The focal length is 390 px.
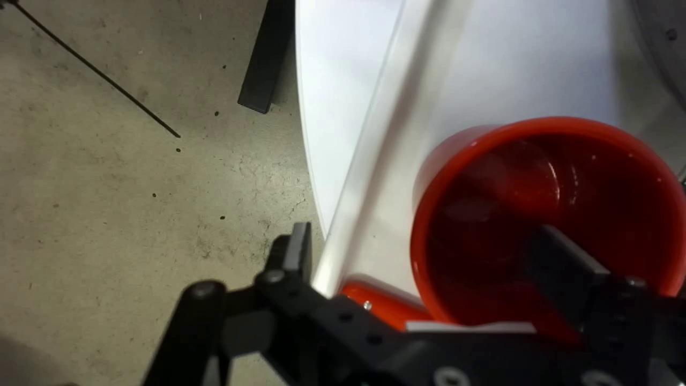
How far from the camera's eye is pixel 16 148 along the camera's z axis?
1.072 metres

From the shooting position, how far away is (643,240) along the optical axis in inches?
6.12

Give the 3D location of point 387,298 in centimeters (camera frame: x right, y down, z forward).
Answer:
(2.5, 6.0, 22.5)

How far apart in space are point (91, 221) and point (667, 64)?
4.139ft

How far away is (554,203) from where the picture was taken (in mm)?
201

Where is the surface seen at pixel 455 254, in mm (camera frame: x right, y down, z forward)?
(60, 33, 212)

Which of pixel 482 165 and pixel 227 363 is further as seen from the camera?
pixel 482 165

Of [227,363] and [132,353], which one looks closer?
[227,363]

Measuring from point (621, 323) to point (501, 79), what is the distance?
0.439ft

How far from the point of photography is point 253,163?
3.302ft

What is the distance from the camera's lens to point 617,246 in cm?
16.8

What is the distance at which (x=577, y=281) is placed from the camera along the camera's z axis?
0.425 feet

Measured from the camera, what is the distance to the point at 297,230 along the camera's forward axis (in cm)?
14.5

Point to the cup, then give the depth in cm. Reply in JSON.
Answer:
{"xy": [498, 209], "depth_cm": 20.7}

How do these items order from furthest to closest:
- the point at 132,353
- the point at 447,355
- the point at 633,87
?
the point at 132,353 > the point at 633,87 > the point at 447,355

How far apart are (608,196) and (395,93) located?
0.104 metres

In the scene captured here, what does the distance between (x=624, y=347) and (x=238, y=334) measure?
0.094 meters

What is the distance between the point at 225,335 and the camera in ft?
0.350
